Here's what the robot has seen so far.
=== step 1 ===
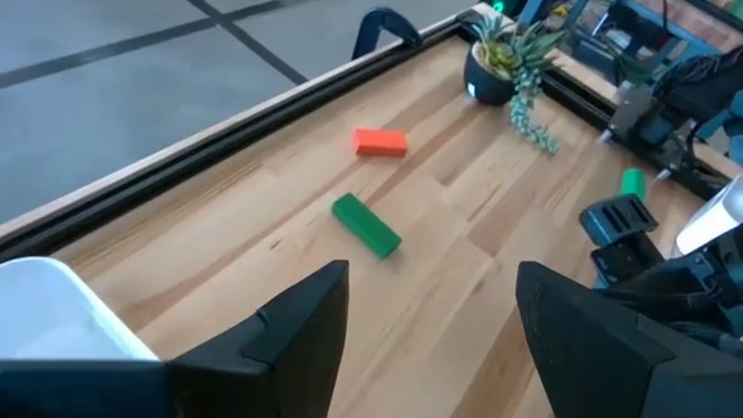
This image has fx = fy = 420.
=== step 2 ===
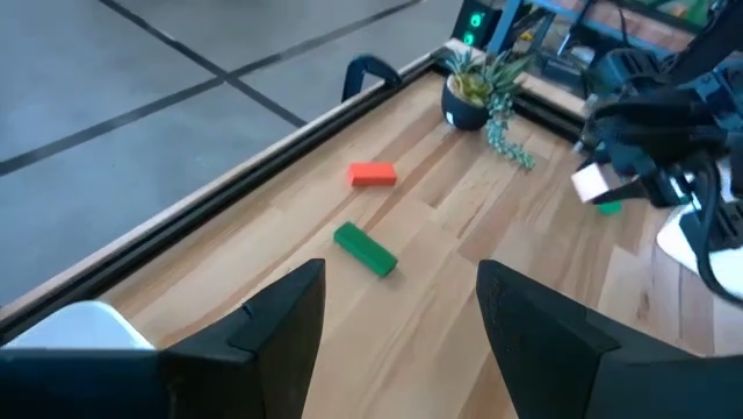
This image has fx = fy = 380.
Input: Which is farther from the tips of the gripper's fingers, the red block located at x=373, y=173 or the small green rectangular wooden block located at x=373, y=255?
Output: the red block
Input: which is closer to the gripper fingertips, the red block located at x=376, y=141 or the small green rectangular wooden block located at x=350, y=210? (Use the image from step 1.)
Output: the small green rectangular wooden block
